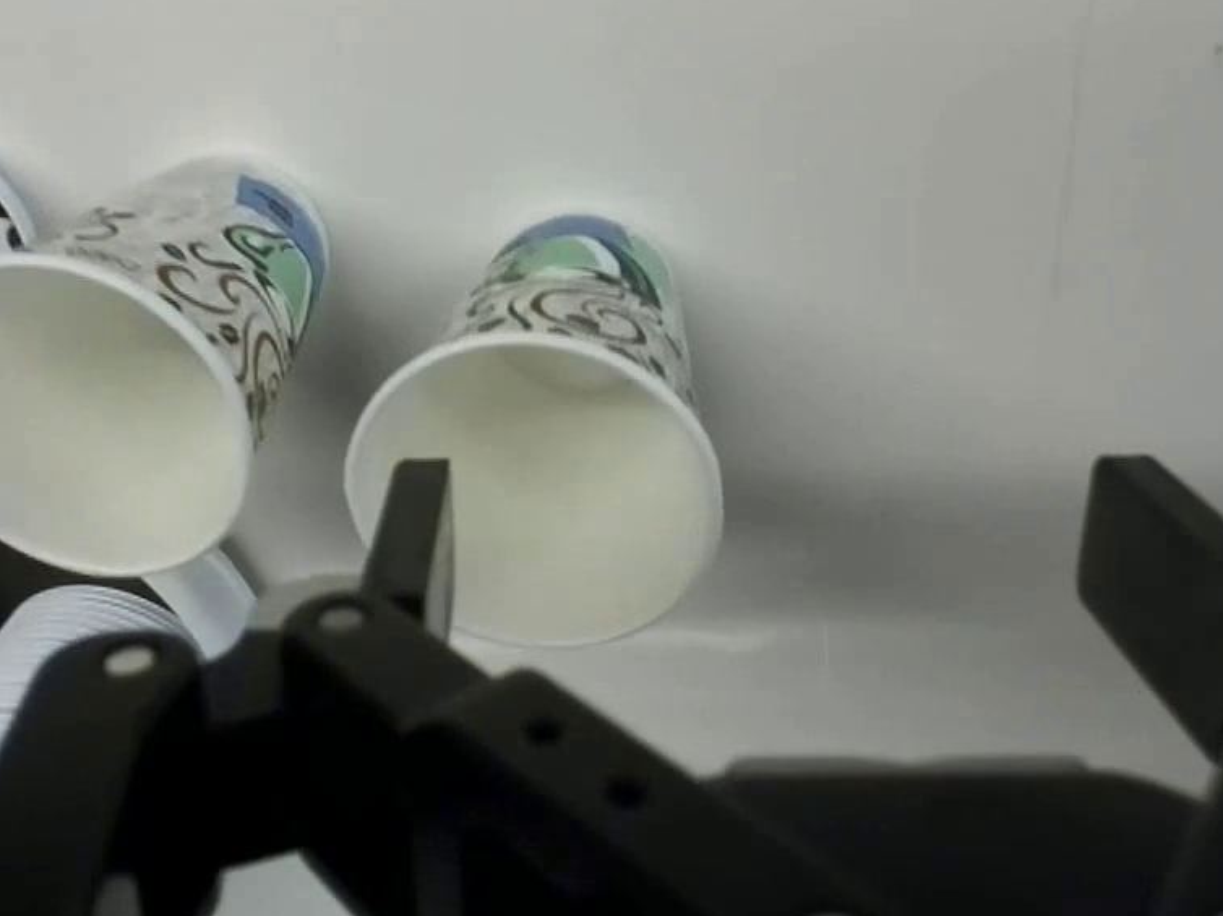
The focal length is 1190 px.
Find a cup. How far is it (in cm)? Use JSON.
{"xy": [99, 346], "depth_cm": 33.6}
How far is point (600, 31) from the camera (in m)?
0.34
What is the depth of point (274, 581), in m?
0.45
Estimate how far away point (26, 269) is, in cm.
27.1
